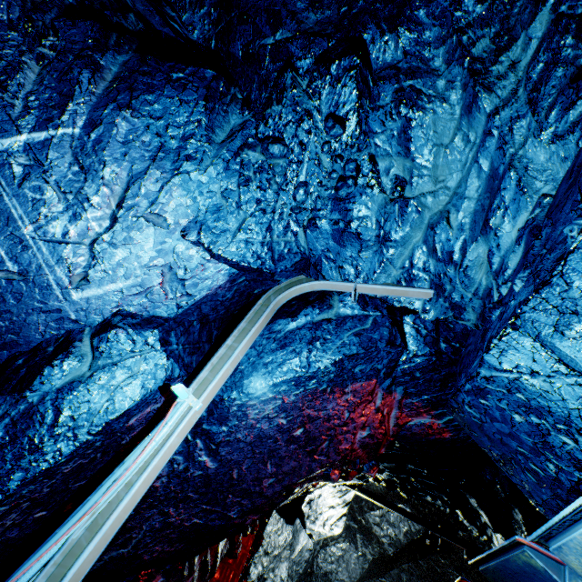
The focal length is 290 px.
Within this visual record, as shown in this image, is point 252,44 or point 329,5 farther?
point 252,44

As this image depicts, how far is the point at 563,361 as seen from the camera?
150cm

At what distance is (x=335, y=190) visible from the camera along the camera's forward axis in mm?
2748

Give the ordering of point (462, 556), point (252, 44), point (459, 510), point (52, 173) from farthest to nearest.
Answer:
point (462, 556) > point (459, 510) > point (252, 44) > point (52, 173)

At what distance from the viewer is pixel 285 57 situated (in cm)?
247

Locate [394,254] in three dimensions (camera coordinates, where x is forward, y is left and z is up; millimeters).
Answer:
(2861, -1015, 362)

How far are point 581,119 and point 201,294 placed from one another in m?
3.08

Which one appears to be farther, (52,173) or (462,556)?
(462,556)

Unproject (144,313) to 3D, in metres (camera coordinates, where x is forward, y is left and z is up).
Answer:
(2.86, 1.44, -0.22)

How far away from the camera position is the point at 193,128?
8.38ft

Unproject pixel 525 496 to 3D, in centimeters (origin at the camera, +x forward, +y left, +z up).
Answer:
(425, -342, -301)

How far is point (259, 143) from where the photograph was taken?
276cm

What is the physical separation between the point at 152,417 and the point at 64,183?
2192 mm

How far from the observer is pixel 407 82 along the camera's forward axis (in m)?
2.25

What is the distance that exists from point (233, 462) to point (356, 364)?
166 cm

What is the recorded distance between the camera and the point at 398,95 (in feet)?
7.54

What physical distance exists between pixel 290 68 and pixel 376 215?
1.44 metres

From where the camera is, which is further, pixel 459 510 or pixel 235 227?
pixel 459 510

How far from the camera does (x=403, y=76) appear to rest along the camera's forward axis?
7.41 ft

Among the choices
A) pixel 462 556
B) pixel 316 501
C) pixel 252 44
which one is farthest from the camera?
pixel 462 556

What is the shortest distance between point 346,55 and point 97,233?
8.20ft

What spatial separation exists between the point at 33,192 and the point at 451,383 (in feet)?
13.8

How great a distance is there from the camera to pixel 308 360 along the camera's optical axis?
2912 millimetres
